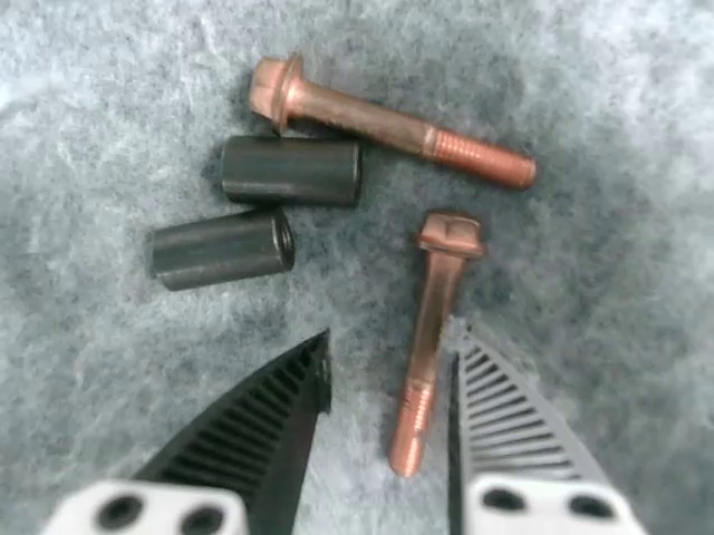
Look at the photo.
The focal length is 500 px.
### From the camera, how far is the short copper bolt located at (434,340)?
0.135 m

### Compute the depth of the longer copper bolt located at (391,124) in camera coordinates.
0.125 m

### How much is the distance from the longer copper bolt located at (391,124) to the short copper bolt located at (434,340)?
0.058 m

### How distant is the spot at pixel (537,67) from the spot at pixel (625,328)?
0.072 m

